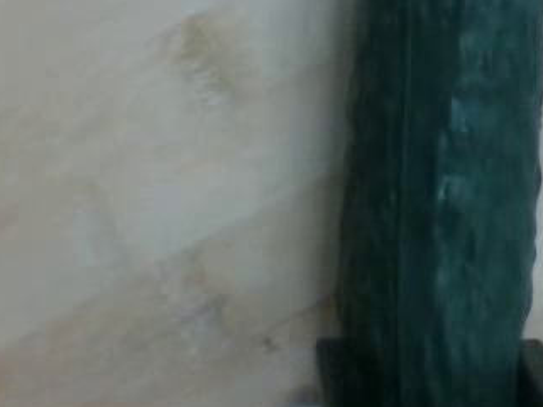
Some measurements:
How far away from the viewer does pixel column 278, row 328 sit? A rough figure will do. 222 millimeters
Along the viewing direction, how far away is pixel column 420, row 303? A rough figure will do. 186 millimeters
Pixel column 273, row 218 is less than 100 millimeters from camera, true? nope
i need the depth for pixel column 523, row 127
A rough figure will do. 200 millimeters
